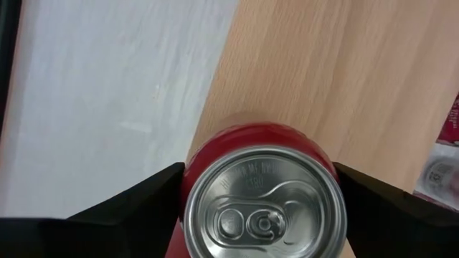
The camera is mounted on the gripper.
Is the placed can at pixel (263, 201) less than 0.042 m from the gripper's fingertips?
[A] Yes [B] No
[A]
